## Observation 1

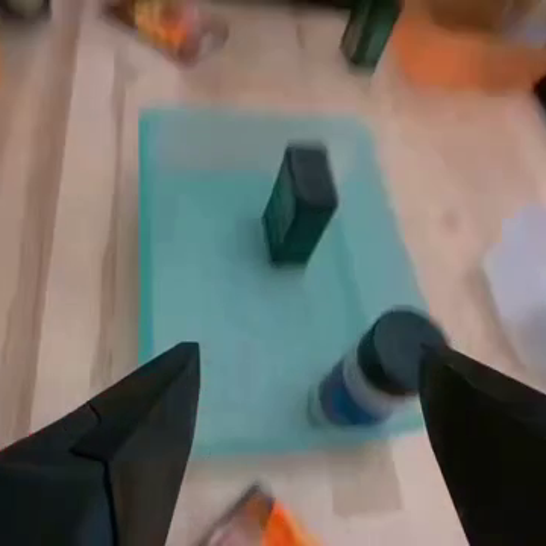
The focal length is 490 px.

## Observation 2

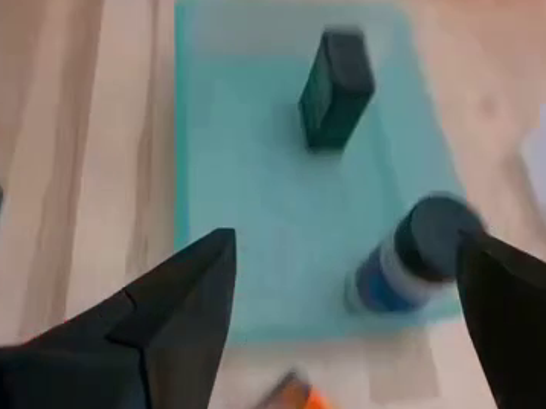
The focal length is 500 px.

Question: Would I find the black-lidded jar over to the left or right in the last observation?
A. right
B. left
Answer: A. right

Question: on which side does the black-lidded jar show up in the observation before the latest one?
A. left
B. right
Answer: B. right

